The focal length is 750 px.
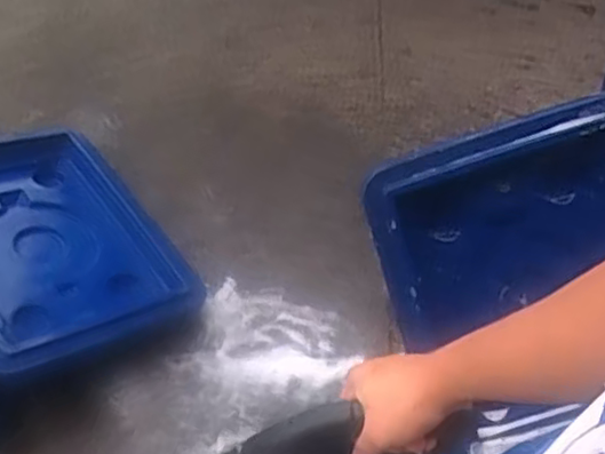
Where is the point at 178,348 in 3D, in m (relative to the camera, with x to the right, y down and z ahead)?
(-0.279, 0.274, 1.690)

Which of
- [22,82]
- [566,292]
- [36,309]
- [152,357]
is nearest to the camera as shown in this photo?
[566,292]

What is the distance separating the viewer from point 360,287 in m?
1.74

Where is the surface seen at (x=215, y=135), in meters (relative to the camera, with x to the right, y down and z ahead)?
(-0.230, -0.240, 2.038)

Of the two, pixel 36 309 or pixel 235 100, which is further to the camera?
pixel 235 100

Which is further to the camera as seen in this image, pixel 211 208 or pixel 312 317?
pixel 211 208

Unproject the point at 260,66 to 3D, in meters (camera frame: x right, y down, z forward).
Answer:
(-0.117, -0.444, 2.156)

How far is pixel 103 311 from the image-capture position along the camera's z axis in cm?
156.8

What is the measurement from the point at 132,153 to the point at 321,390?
0.87 m

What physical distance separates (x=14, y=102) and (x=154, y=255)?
792mm

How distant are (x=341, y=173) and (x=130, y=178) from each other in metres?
0.52

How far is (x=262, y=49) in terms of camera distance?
7.162 feet

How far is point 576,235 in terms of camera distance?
1.32 metres

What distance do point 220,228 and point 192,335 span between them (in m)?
0.29

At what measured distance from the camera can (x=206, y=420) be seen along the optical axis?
1.53 meters

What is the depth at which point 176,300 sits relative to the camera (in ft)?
5.34

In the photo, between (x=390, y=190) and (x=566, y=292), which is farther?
(x=390, y=190)

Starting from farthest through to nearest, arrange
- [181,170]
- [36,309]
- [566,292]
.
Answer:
[181,170], [36,309], [566,292]

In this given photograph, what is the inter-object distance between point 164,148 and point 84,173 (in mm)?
242

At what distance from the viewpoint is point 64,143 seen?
1.86 meters

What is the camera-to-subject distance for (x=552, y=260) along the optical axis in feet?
4.40

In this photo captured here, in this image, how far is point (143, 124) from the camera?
2.08 meters

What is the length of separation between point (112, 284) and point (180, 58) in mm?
814
